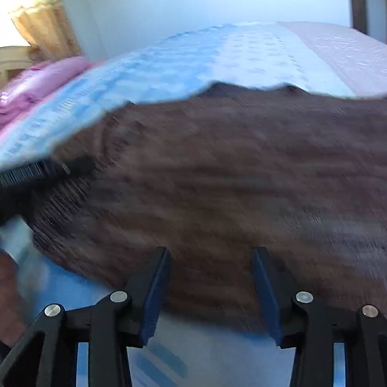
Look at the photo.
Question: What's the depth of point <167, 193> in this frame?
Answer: Roughly 0.176 metres from the viewpoint.

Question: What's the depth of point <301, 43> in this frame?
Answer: Roughly 0.454 metres from the viewpoint.

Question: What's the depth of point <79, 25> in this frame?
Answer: Roughly 1.539 metres from the viewpoint.

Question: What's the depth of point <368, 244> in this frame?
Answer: Roughly 0.106 metres from the viewpoint.

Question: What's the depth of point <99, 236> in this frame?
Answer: Roughly 0.165 metres from the viewpoint.

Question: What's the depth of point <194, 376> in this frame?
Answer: Roughly 0.089 metres from the viewpoint.

